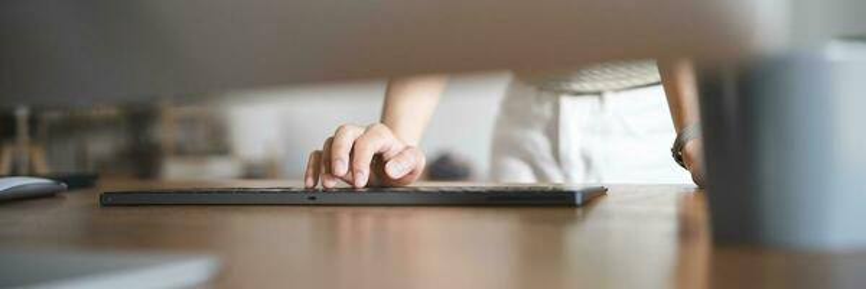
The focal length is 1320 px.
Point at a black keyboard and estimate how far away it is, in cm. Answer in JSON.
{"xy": [355, 194], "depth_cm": 111.1}
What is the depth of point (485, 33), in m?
0.689
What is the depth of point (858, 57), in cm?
76.1
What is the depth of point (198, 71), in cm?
74.0
